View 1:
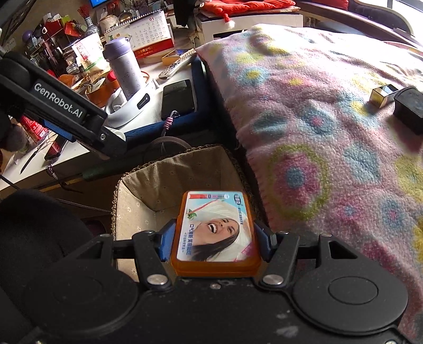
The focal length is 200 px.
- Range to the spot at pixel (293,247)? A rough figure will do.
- 75 millimeters
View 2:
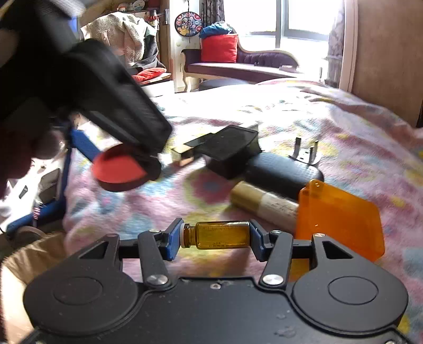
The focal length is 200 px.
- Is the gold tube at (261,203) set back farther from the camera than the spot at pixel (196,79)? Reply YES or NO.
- NO
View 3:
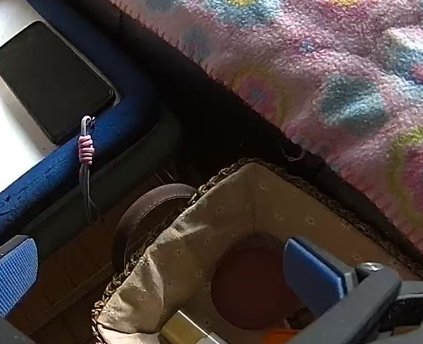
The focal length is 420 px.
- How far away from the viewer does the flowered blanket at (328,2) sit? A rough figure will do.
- 291 millimeters
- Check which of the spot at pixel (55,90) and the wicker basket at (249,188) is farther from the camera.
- the spot at pixel (55,90)
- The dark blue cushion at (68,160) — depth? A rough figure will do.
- 347 millimeters
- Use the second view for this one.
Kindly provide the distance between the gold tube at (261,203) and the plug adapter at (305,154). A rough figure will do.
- 94 millimeters
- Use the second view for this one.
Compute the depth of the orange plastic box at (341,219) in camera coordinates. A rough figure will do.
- 126 millimeters
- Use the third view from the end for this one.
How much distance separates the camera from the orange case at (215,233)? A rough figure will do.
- 110 millimeters
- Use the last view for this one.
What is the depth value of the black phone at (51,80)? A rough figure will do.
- 382 millimeters
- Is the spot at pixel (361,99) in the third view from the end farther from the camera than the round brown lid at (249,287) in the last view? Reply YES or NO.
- NO
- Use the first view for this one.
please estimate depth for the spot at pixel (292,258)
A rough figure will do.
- 67 millimeters
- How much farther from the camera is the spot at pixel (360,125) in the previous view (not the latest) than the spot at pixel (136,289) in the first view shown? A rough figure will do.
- 322 millimeters
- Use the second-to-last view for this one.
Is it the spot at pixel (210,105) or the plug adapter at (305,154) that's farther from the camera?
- the spot at pixel (210,105)
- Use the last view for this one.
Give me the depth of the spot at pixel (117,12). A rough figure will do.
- 385 millimeters
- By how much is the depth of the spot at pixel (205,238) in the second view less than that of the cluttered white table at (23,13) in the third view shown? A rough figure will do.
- 325 millimeters
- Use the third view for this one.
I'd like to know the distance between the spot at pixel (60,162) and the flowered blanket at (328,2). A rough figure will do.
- 256 millimeters
